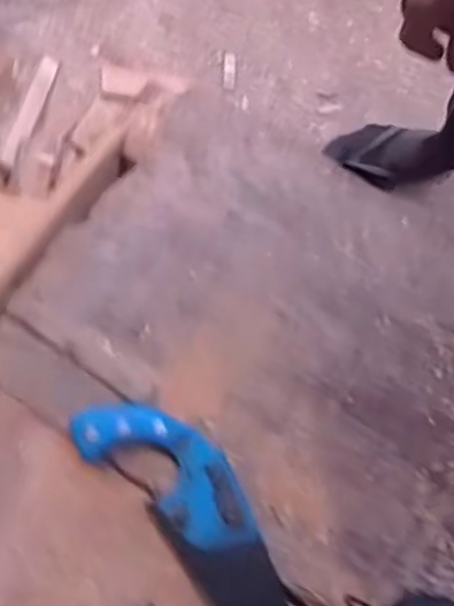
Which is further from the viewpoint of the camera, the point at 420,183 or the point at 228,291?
the point at 420,183

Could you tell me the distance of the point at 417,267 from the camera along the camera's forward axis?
2.371 ft

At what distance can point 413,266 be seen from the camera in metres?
0.722

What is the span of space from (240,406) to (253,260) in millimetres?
139

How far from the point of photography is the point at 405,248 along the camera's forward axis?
2.375ft

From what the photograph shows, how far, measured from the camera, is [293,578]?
65.5 centimetres

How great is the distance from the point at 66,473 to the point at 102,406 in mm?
76

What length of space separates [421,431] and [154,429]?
0.240 metres

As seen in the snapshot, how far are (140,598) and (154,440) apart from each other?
5.44 inches

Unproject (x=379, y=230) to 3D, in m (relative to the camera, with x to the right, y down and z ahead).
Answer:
(0.148, -0.072, 0.727)

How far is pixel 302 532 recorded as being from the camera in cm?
66.0

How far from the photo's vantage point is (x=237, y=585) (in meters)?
0.654

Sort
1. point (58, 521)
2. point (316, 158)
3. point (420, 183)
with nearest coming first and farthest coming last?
1. point (58, 521)
2. point (316, 158)
3. point (420, 183)

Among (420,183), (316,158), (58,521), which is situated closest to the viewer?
(58,521)

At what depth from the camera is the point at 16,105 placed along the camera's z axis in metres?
1.378

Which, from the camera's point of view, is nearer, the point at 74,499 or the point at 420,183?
the point at 74,499

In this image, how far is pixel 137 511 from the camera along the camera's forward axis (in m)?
0.687

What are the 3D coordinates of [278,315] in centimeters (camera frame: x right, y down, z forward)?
(4.8, 1.0, 70.0)

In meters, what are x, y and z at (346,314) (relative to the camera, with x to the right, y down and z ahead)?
(0.111, 0.009, 0.703)

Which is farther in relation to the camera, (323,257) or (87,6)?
(87,6)

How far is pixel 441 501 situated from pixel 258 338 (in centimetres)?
21.2

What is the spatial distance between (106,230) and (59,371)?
140 millimetres

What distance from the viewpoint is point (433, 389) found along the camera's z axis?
69.3cm
